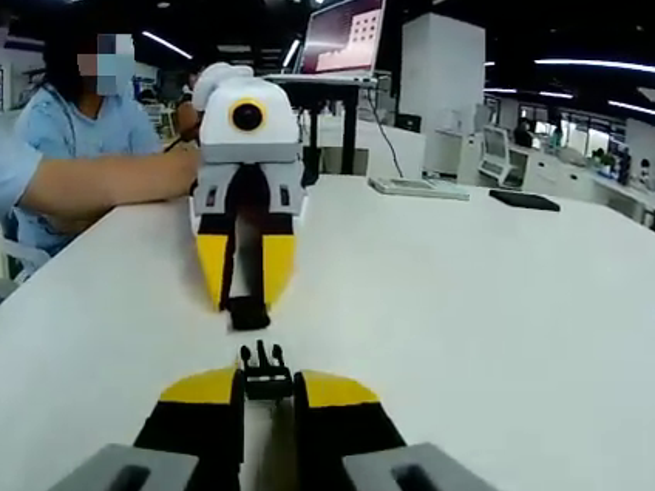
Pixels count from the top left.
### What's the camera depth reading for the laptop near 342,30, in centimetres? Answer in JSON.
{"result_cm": 71.9}

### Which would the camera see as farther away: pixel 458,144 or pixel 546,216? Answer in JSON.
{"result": "pixel 458,144"}

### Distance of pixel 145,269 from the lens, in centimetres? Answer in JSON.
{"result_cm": 21.0}

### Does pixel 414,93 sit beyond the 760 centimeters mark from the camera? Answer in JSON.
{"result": false}

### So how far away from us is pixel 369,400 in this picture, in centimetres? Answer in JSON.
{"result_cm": 9.3}

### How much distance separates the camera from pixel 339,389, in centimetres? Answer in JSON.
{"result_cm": 10.3}

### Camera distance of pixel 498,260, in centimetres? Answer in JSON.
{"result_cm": 28.3}

